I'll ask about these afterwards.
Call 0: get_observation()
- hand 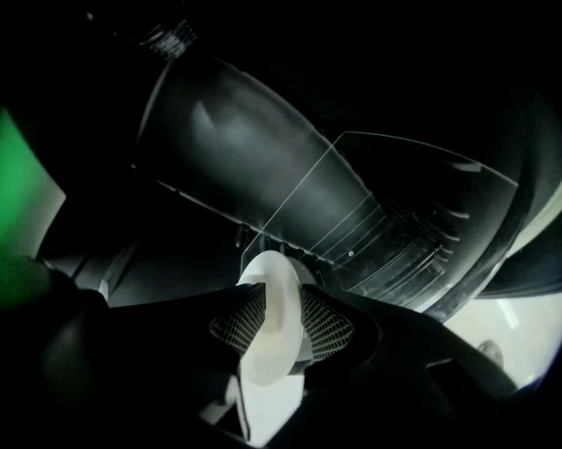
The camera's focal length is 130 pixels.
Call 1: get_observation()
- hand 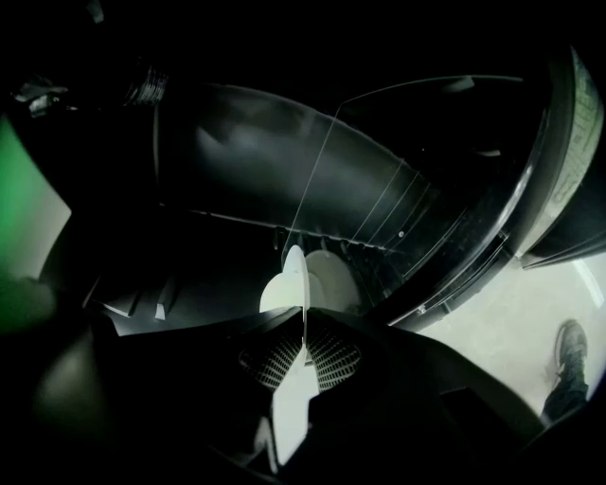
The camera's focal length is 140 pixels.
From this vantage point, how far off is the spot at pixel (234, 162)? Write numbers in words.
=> twenty-six centimetres
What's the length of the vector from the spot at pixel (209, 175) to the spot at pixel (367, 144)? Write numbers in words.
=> thirty-five centimetres
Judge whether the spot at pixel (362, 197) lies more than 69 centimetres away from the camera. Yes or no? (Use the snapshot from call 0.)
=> no
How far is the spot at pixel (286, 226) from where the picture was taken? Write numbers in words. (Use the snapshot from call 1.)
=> thirty-nine centimetres
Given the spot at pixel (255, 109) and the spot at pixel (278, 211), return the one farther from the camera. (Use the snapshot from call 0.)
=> the spot at pixel (278, 211)
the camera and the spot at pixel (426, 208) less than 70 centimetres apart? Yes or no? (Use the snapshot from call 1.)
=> yes
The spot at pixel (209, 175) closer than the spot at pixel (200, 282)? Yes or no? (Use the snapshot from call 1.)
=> no
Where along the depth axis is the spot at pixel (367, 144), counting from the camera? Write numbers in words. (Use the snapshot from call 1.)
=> twenty-seven centimetres
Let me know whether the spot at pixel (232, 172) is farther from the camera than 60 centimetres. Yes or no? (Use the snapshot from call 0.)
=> no
